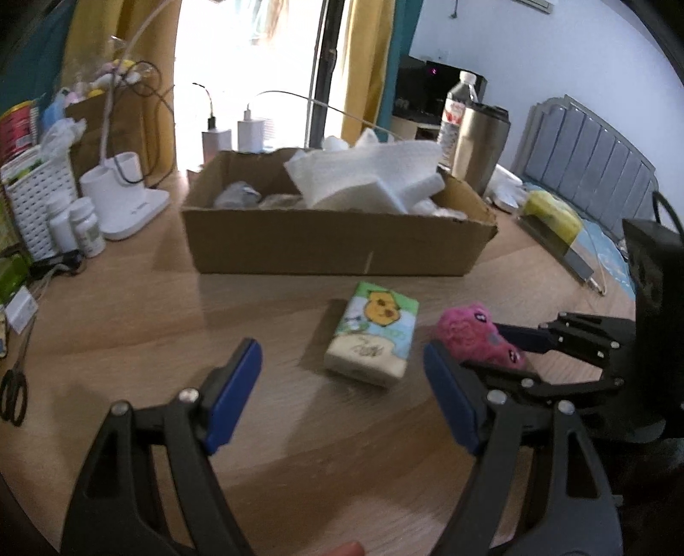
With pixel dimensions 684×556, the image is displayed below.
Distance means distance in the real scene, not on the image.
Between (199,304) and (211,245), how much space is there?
0.152 ft

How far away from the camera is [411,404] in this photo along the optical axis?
0.147 m

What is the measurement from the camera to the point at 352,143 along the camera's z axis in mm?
967

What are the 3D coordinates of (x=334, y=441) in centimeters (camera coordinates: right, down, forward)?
(-0.3, 9.2, 12.6)

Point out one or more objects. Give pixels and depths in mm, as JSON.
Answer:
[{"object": "tissue pack", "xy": [374, 336], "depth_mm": 152}]

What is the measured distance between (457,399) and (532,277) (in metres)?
0.278

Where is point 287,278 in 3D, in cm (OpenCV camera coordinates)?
(-4.4, 0.2, 21.3)

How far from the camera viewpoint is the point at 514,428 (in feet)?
0.177

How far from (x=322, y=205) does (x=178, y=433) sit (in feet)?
0.513

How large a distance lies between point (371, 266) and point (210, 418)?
175 millimetres

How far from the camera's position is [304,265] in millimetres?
209

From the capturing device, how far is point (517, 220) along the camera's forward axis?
0.366 m

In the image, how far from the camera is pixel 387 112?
0.999 metres

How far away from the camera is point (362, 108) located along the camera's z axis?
871mm

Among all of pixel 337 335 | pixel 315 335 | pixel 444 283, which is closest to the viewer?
pixel 337 335

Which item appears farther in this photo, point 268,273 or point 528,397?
point 268,273

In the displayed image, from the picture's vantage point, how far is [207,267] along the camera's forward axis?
19.7 centimetres

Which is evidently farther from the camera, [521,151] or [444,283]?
[521,151]
